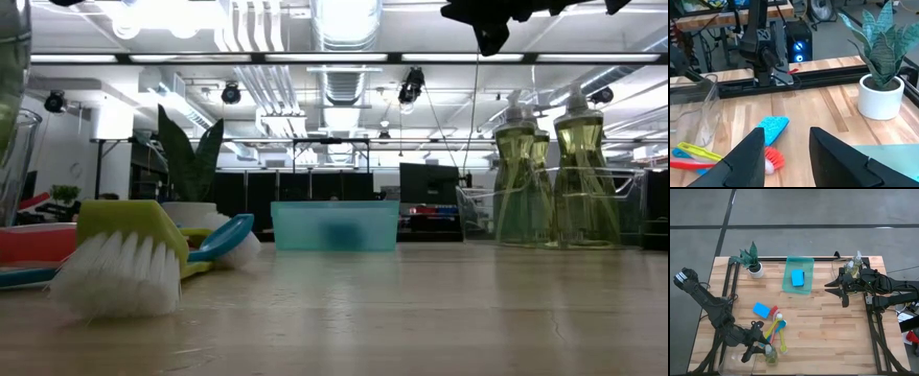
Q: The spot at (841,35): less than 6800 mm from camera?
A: Yes
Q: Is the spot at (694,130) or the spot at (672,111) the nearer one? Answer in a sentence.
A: Weighing the spot at (694,130) against the spot at (672,111) for camera distance, the nearer is the spot at (694,130).
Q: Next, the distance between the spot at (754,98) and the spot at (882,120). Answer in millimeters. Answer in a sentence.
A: The estimated distance from the spot at (882,120) to the spot at (754,98) is 338 mm.
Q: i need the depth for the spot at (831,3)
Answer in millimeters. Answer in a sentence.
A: The estimated depth of the spot at (831,3) from the camera is 4106 mm.
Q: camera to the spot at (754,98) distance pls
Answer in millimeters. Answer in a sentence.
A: The spot at (754,98) lies at roughly 704 mm from the camera.
